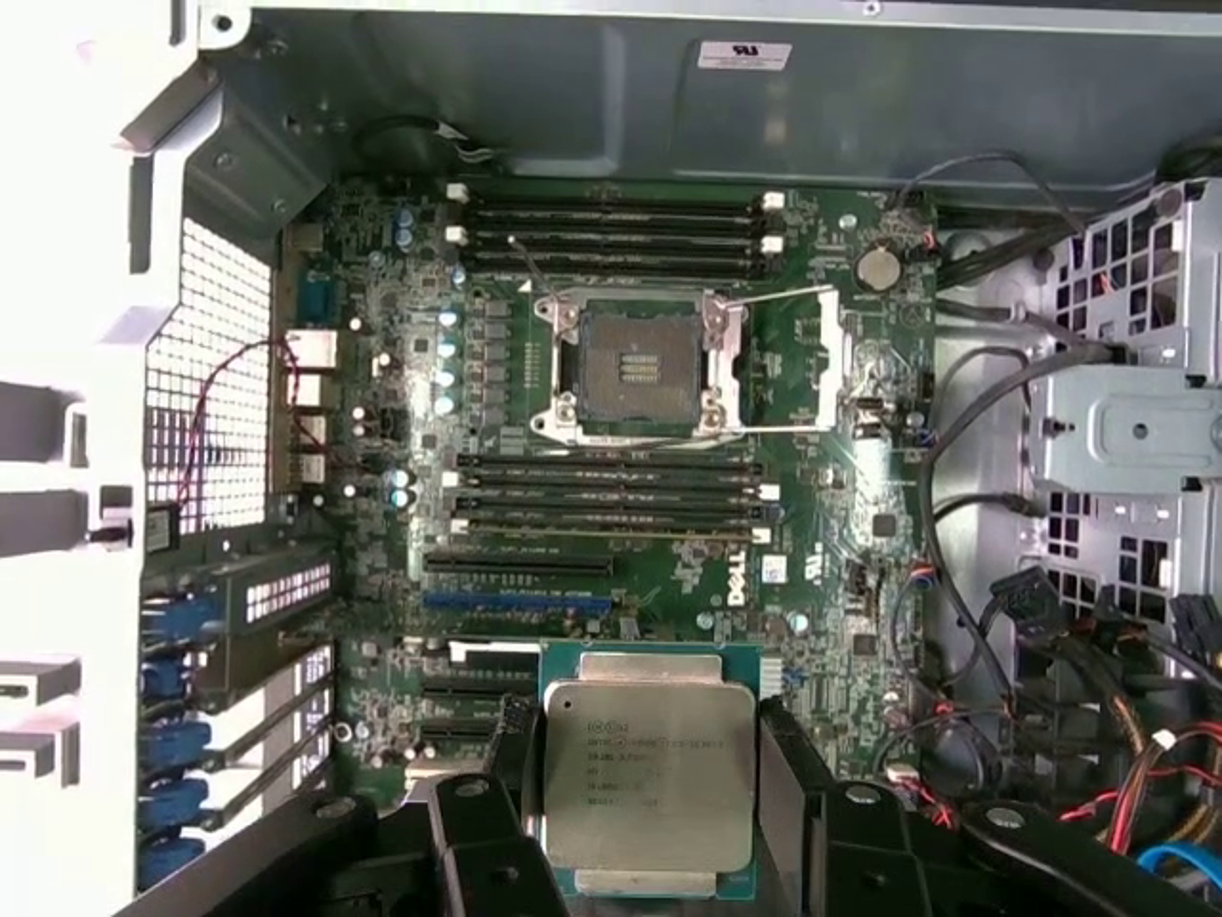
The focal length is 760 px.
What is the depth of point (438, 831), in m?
0.10
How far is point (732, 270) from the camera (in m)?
0.37
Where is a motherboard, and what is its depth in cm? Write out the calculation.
Location: (617, 411)
Opposite edges: (311, 497), (915, 471)
Span in pixels = √((915 - 311)² + (497 - 471)²) = 605 px
True span ≈ 29.2 cm
Depth = focal length · true span / span in pixels = 760 · 29.2 / 605 = 36.7 cm
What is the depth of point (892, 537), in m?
0.37
